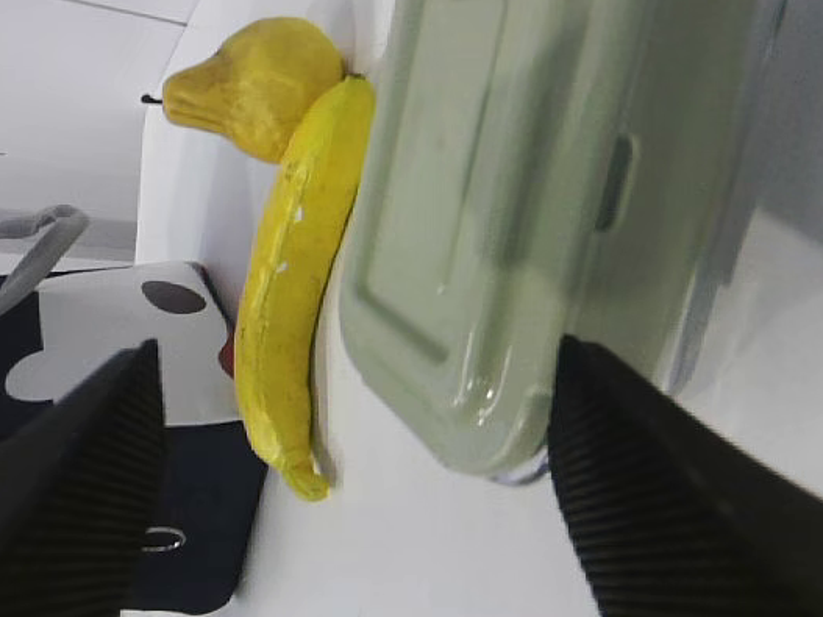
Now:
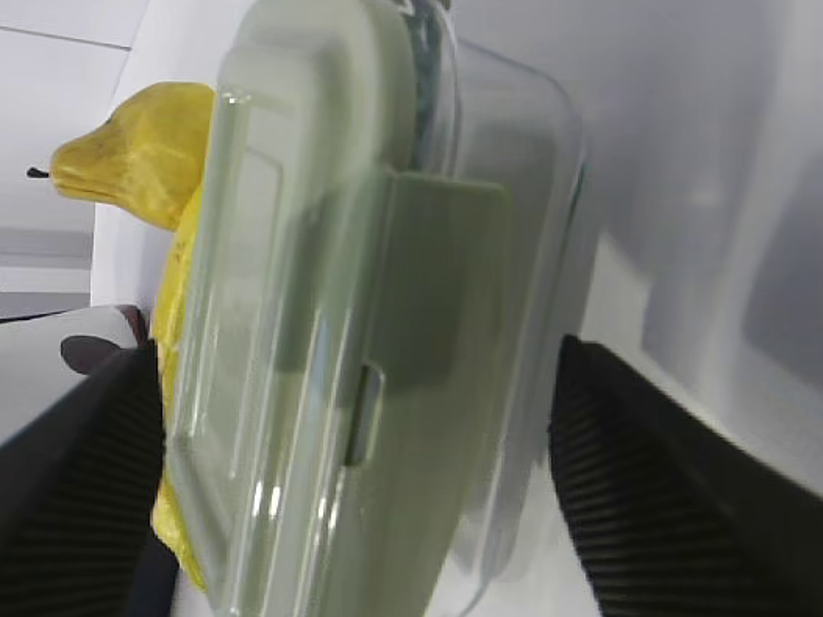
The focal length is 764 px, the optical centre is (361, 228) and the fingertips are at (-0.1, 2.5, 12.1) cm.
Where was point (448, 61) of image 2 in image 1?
out of view
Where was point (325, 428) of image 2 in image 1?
[580, 196]
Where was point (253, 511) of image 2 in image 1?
[488, 294]
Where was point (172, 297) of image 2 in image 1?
[281, 218]
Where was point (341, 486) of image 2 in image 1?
[591, 249]
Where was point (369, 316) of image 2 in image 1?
[629, 88]
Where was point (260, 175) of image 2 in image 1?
[474, 11]
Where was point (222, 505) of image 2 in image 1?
[429, 320]
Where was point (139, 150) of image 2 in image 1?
[251, 78]
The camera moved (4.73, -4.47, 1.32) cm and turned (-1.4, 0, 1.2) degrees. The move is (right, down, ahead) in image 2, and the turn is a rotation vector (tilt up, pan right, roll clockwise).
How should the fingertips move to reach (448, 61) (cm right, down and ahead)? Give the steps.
Match in image 1: out of view, so can't triangulate
Estimated depth ~ 13.2 cm
Right of the camera = (x - centre x) * depth / focal length = (448 - 361) * 13.2 / 764 = 1.5 cm
Down from the camera = (y - centre y) * depth / focal length = (61 - 228) * 13.2 / 764 = -2.9 cm
From the fingertips = (right, down, depth) - fingertips = (1.5, -2.9, 13.2) - (-0.1, 2.5, 12.1) = (1.6, -5.4, 1.1) cm
Between the fingers? no
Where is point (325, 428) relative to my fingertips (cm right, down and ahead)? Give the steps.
Match in image 1: (580, 196)
Lens distortion: small
Corrected for the turn = (580, 196) rotated by (1.4, 0, -1.2) degrees = (579, 173)
Shift in y = 173 - 428 = -255 px
Pixels from centre = 173 - 228 = -55 px
Depth = (focal length * move down - pixels from centre * move ahead) / shift = (764 * (-4.47) - (-55) * 1.32) / (-255) = (-3415.08 - (-72.6)) / (-255) = -3342.48 / (-255) = 13.1 cm
Right of the camera = (x - centre x) * depth / focal length = (325 - 361) * 13.1 / 764 = -0.6 cm
Down from the camera = (y - centre y) * depth / focal length = (428 - 228) * 13.1 / 764 = 3.4 cm
From the fingertips = (right, down, depth) - fingertips = (-0.6, 3.4, 13.1) - (-0.1, 2.5, 12.1) = (-0.5, 0.9, 1.0) cm
Between the fingers? maybe
